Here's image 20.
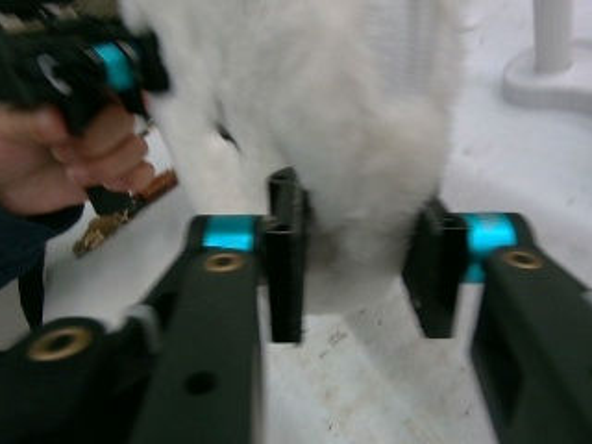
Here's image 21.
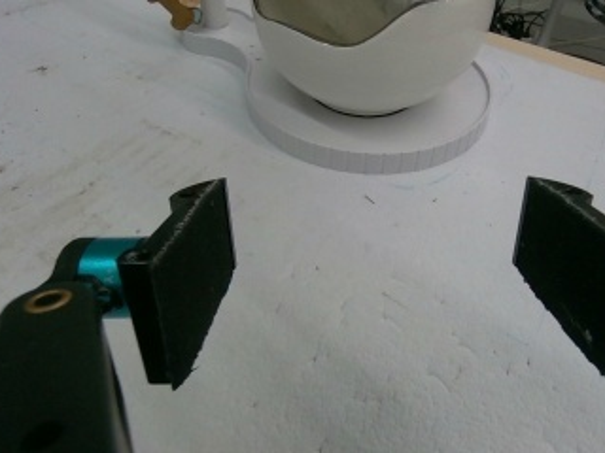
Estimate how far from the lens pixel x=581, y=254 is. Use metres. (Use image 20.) Estimated at 0.163 m.
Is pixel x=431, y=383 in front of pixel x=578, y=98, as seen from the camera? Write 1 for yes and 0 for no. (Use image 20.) 1
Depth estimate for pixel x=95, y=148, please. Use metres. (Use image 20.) Around 0.226 m.
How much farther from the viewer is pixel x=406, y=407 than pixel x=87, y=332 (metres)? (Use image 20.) Looks like 0.092 m.
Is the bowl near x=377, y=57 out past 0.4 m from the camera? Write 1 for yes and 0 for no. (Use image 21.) 0
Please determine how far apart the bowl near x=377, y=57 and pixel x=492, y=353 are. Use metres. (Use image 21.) 0.142 m
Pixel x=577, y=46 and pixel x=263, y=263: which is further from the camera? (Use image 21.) Pixel x=577, y=46, I'd say.
